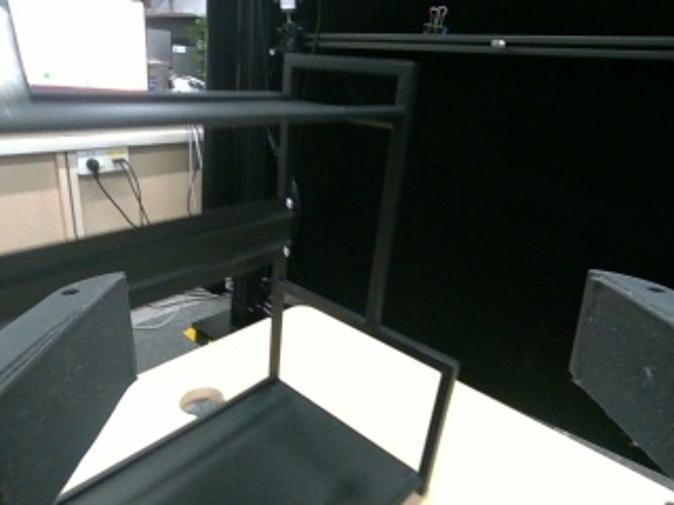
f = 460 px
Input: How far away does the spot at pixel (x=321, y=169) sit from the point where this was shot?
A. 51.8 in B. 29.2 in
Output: A. 51.8 in
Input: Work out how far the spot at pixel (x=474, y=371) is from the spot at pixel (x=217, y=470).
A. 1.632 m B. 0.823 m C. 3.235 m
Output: B. 0.823 m
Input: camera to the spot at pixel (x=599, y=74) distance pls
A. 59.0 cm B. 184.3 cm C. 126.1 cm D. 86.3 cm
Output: D. 86.3 cm
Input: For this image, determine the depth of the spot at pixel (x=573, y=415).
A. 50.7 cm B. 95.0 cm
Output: B. 95.0 cm
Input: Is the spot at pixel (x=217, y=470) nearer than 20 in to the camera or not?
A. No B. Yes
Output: B. Yes
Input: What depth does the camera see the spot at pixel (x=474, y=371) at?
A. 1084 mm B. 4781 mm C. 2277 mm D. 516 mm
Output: A. 1084 mm
